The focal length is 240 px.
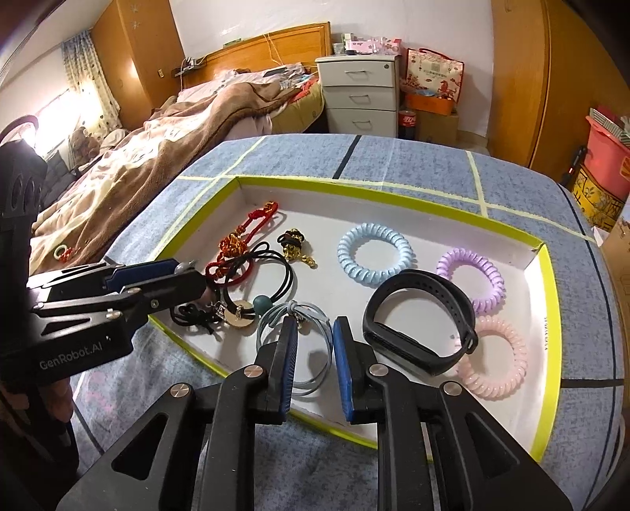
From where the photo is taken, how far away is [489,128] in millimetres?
1085

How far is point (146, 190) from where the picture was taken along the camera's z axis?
47.5cm

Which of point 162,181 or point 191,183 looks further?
point 162,181

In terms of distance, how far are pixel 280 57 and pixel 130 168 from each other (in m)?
1.329

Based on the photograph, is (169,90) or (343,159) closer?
(343,159)

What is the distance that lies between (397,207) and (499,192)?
146 mm

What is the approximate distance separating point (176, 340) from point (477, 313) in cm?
18.4

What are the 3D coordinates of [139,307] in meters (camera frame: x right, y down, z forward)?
(-0.085, 0.021, 0.096)

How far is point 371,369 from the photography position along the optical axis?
0.253 feet

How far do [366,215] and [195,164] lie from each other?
0.305 m

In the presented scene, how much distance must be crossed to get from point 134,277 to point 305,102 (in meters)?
1.168

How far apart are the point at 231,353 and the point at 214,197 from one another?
139mm

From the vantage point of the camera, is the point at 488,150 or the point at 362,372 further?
the point at 488,150

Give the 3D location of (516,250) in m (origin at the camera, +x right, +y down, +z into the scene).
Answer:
(0.152, -0.010, 0.134)

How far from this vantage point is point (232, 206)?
0.225m

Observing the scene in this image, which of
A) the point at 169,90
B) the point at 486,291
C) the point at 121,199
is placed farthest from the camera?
the point at 169,90

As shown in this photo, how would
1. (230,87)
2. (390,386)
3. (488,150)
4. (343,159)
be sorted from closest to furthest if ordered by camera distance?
(390,386)
(343,159)
(230,87)
(488,150)

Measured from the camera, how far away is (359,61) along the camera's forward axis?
834 millimetres

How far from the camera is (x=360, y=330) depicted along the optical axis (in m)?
0.138

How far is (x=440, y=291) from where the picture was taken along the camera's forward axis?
0.411 ft

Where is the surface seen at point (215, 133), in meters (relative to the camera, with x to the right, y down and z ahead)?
(-0.288, -0.389, 0.603)

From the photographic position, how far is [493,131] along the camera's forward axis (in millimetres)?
998

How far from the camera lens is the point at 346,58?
2.777ft
